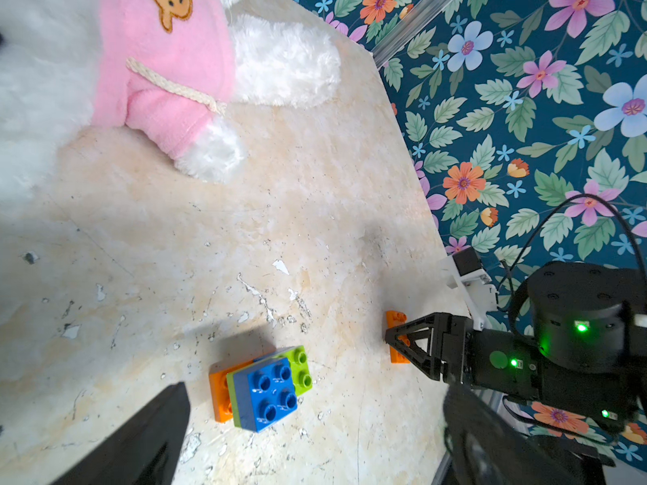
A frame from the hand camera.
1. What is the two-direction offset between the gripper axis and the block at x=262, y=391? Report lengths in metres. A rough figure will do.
left: 0.04 metres / down: 0.06 metres
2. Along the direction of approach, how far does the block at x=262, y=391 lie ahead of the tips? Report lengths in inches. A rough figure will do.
2 inches
